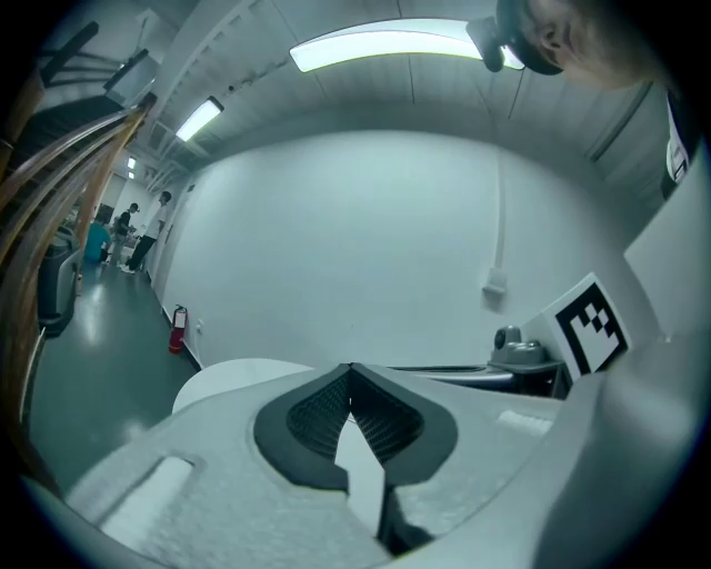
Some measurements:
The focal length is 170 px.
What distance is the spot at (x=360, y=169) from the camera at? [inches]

34.3 in

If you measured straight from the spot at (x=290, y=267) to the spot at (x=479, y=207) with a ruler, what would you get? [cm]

102.1 cm

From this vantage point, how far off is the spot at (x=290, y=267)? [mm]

897 mm

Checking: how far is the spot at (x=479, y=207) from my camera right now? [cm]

65.2 cm

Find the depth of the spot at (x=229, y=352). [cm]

96.0 cm

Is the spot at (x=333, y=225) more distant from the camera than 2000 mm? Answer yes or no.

no

